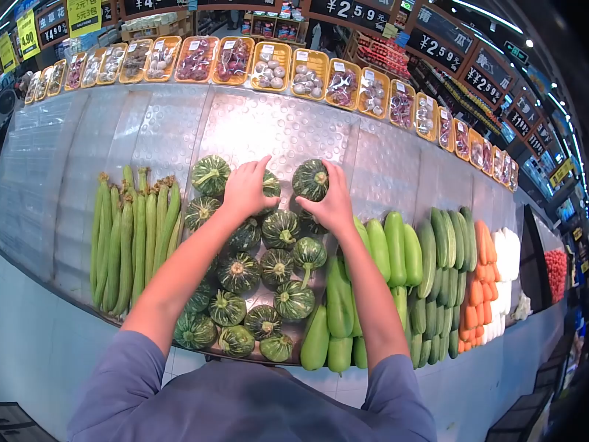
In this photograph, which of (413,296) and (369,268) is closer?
(369,268)

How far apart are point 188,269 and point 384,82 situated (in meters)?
0.82

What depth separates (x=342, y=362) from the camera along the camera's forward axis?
559 mm

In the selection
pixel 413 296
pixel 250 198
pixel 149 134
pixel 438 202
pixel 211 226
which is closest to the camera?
pixel 211 226

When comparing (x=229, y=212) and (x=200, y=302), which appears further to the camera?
(x=200, y=302)

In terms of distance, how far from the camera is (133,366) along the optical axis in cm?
18.3

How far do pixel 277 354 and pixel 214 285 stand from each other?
10.39 inches

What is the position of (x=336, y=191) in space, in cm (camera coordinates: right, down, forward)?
(9.2, -6.3, 48.5)

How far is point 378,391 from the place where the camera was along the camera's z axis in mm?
265

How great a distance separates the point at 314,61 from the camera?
60.8 cm

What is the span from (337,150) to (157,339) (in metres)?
0.66

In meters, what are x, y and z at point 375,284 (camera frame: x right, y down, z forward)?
(0.163, 0.125, 0.419)

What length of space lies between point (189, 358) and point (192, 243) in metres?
1.33

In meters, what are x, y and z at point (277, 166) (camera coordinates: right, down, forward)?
(-0.046, -0.154, 0.633)

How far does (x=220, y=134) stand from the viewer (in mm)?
600

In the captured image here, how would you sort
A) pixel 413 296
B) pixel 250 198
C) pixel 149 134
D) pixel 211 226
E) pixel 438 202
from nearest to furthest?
pixel 211 226 < pixel 250 198 < pixel 149 134 < pixel 413 296 < pixel 438 202

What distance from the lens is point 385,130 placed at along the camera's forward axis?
0.69 metres

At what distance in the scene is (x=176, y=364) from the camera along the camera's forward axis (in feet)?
3.78

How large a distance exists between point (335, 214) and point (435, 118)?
2.137 feet

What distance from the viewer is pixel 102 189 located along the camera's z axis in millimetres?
501

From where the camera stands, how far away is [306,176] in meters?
0.50

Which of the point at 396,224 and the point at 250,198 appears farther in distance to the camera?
the point at 396,224

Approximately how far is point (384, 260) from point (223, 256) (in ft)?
1.46
